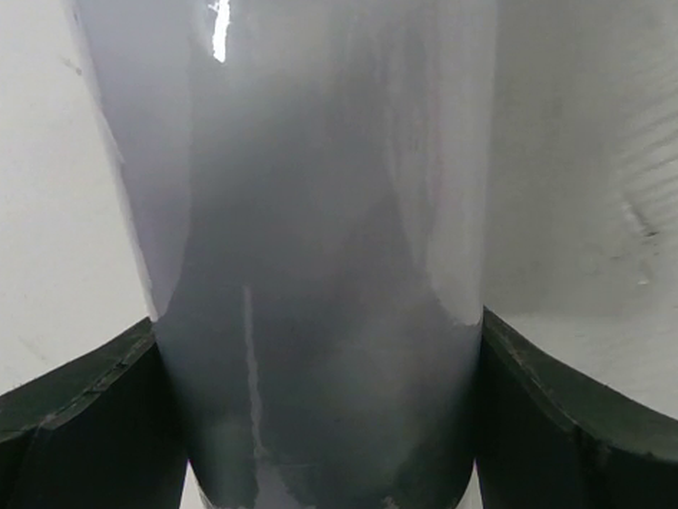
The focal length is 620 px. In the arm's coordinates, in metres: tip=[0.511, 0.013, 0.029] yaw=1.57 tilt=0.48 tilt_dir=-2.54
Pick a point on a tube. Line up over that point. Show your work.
Tube: pixel (287, 7)
Spot straight below the gripper: (332, 312)
Error right in the picture ≈ 0.013 m (measured parallel to the ground, though from here the point appears left of the landing spot)
Error up in the picture ≈ 0.076 m
Picture right, in the arm's axes = (cos(yaw), sin(yaw)) = (cos(1.57), sin(1.57)) = (0.001, 1.000)
Picture up, in the arm's axes = (-sin(yaw), cos(yaw)) = (-1.000, 0.001)
Move = error right × picture right + error up × picture up = 0.013 × (0.001, 1.000) + 0.076 × (-1.000, 0.001) = (-0.076, 0.013) m
Target = tip + move = (0.511, 0.013) + (-0.076, 0.013) = (0.435, 0.026) m
Length of the move = √((-0.076)² + 0.013²) = 0.077 m
Lined up before the move (within 0.02 m)? 0.077 ≥ 0.02, so no
